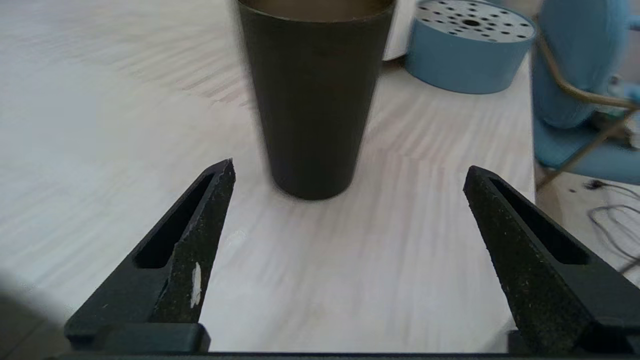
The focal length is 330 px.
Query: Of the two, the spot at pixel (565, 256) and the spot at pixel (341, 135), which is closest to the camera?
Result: spot at pixel (565, 256)
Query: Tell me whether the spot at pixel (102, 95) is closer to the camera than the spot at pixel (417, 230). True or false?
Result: False.
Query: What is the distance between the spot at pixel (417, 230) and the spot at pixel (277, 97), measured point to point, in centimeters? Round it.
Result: 12
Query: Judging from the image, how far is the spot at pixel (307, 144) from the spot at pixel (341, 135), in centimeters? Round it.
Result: 2
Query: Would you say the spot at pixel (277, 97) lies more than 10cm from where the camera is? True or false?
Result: True.
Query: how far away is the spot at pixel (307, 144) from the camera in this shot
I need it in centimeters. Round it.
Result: 19
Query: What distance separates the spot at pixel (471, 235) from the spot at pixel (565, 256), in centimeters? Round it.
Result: 13
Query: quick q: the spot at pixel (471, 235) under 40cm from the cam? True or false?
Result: True.
